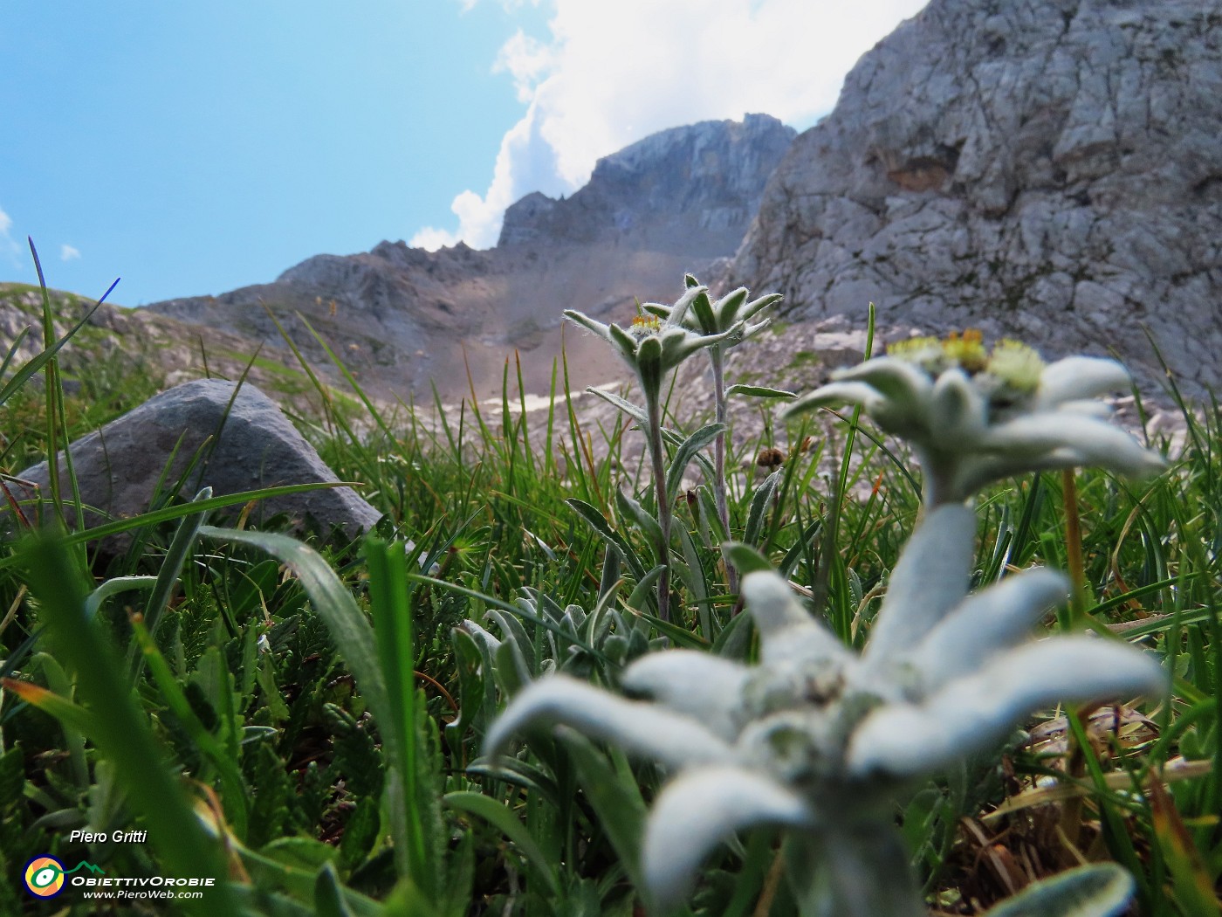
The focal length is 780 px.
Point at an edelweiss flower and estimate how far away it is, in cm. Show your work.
Pixel: (990, 412)
Edge pixels: (796, 401), (1163, 464)
Apparent size = sqrt((1163 - 796)^2 + (464 - 401)^2) = 372 px
Real size ≈ 4.8 cm
Distance from the camera = focal length * real size / apparent size = 780 * 4.8 / 372 = 10.1 cm
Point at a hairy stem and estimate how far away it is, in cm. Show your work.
Pixel: (721, 455)
Edge pixels: (714, 345), (731, 592)
Apparent size = sqrt((731 - 714)^2 + (592 - 345)^2) = 248 px
Real size ≈ 6.6 cm
Distance from the camera = focal length * real size / apparent size = 780 * 6.6 / 248 = 20.8 cm
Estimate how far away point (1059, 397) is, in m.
0.103
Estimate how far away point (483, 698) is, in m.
0.138
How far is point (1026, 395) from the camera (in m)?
0.102
